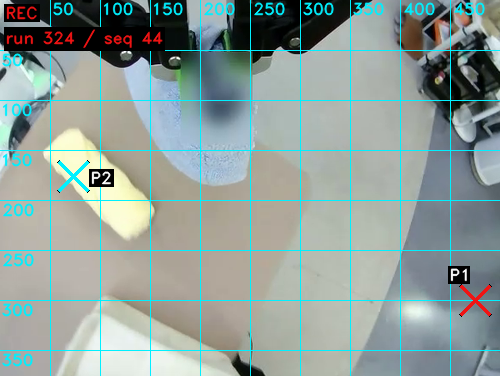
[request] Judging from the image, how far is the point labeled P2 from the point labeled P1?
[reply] 2.4m
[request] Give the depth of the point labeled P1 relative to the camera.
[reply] 1.7m
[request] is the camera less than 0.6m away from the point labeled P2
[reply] yes
